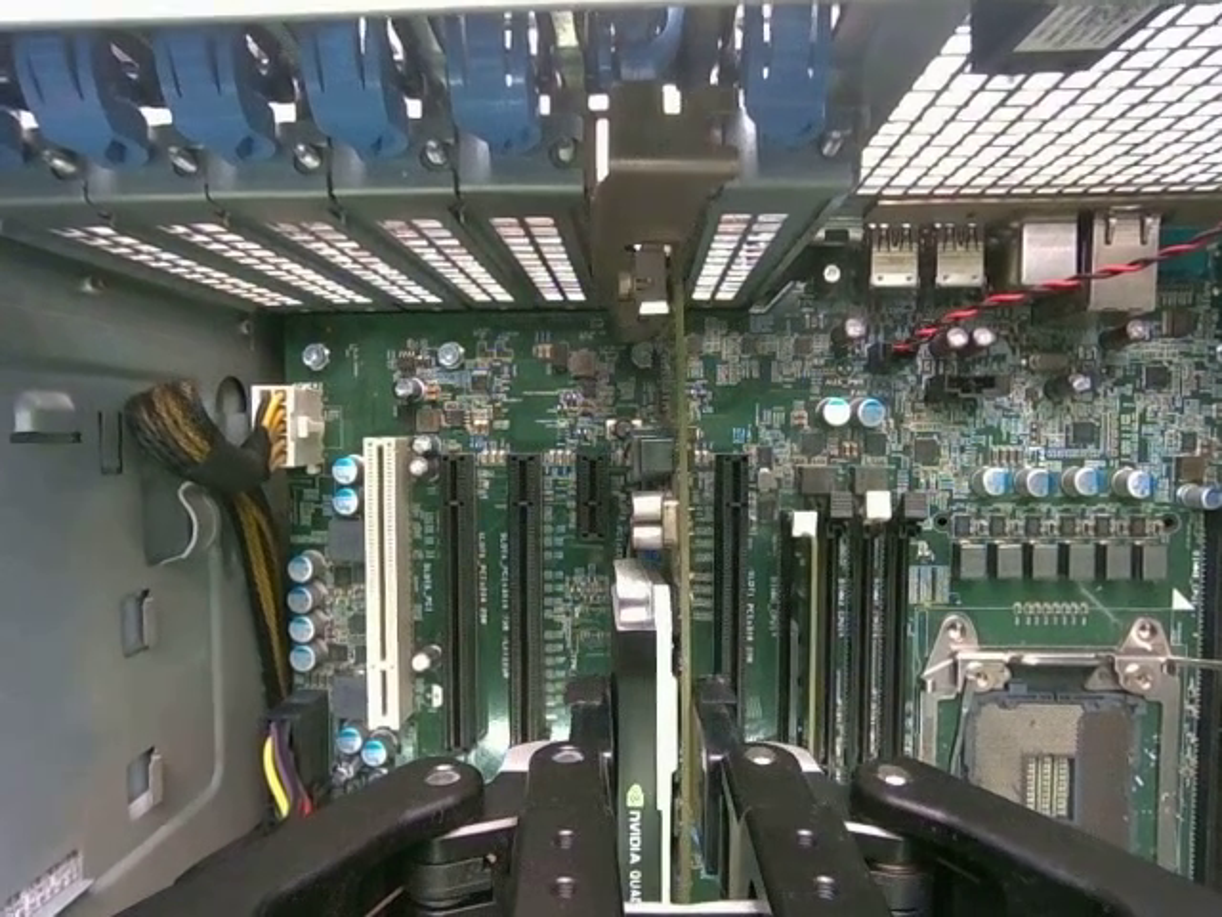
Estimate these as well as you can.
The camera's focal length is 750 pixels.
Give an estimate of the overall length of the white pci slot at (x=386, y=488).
8.5cm
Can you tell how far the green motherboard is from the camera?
22.0cm
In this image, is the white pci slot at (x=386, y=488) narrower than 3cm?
yes
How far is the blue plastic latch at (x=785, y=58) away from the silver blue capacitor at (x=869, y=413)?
13.8cm
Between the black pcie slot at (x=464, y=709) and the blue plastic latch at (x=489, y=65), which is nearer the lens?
the blue plastic latch
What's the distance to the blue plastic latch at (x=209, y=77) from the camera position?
10.4cm
